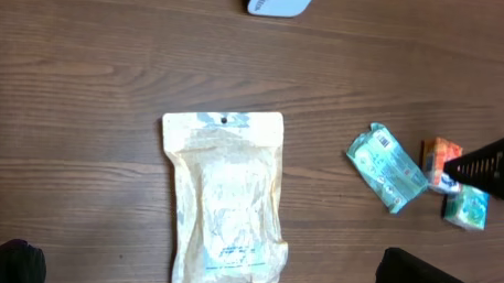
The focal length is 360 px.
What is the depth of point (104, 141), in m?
0.44
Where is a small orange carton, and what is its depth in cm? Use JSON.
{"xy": [441, 151], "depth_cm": 53.8}
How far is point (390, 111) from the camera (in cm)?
55.9
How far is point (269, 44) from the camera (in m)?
0.52
